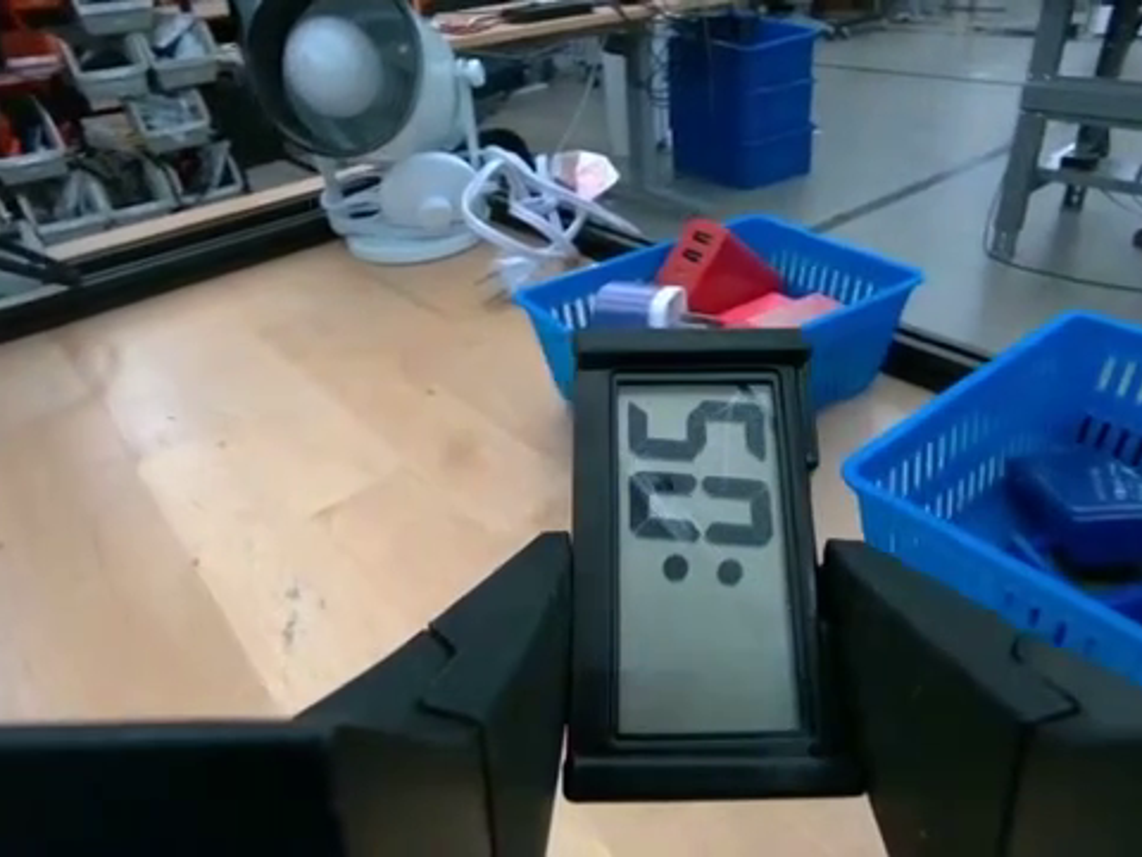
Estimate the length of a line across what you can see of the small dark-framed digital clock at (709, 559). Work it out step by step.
Actual size ~ 6.4 cm
Opposite edges: (707, 332), (713, 797)
Size in the image = sqrt((713 - 707)**2 + (797 - 332)**2) = 465 px
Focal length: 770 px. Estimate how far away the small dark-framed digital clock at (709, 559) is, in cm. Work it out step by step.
Distance = focal length * actual size / size in the image = 770 * 6.4 / 465 = 10.6 cm
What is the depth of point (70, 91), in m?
1.725
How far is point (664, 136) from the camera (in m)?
3.294
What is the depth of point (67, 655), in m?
0.266
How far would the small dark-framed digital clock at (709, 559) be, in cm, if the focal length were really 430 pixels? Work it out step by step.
Distance = focal length * actual size / size in the image = 430 * 6.4 / 465 = 5.9 cm
